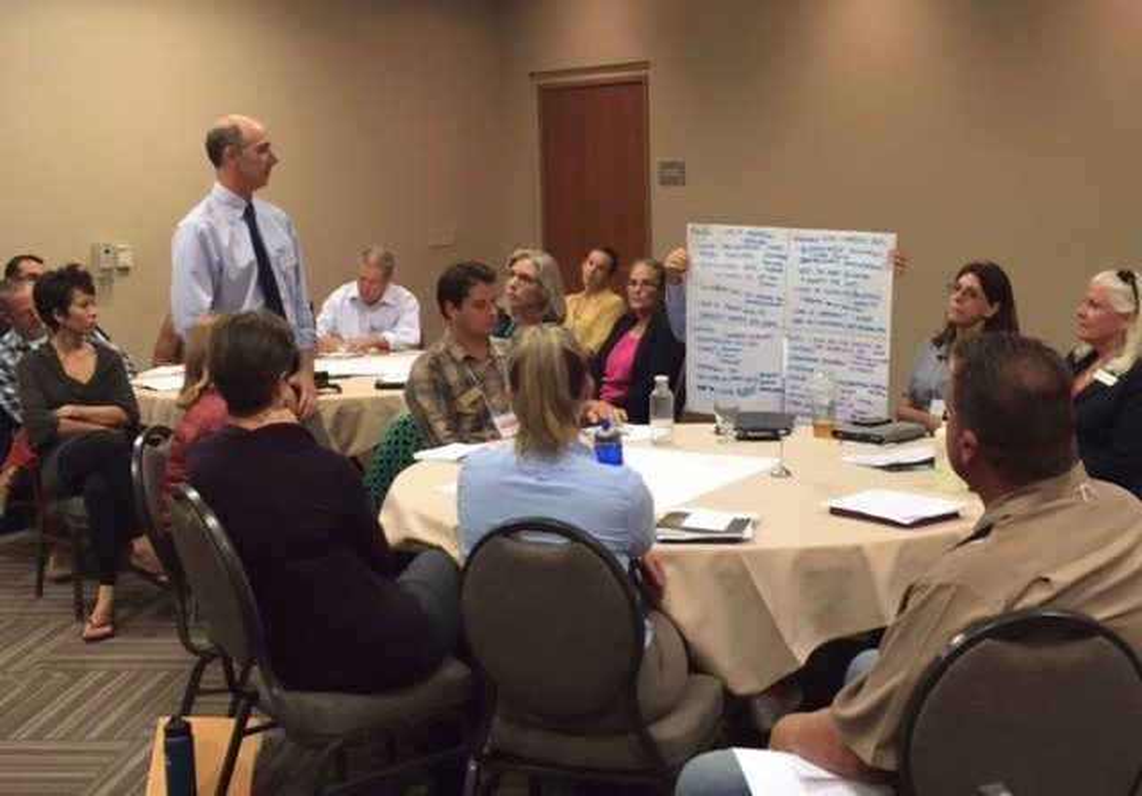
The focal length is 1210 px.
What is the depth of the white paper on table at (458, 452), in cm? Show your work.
Edges: (415, 460), (493, 445)
Physical span ~ 23.4 cm
Span in the image = sqrt((493 - 415)**2 + (460 - 445)**2) = 79 px
Depth = focal length * physical span / span in the image = 1210 * 23.4 / 79 = 358.4 cm
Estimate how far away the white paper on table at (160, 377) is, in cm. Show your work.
Edges: (131, 380), (183, 379)
Physical span ~ 22.4 cm
Span in the image = sqrt((183 - 131)**2 + (380 - 379)**2) = 52 px
Depth = focal length * physical span / span in the image = 1210 * 22.4 / 52 = 521.2 cm
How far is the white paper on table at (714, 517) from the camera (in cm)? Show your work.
Edges: (679, 511), (757, 517)
Physical span ~ 17.6 cm
Span in the image = sqrt((757 - 679)**2 + (517 - 511)**2) = 78 px
Depth = focal length * physical span / span in the image = 1210 * 17.6 / 78 = 273.0 cm
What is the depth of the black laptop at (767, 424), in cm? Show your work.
Edges: (733, 426), (793, 426)
Physical span ~ 18.3 cm
Span in the image = 793 - 733 = 60 px
Depth = focal length * physical span / span in the image = 1210 * 18.3 / 60 = 369.1 cm
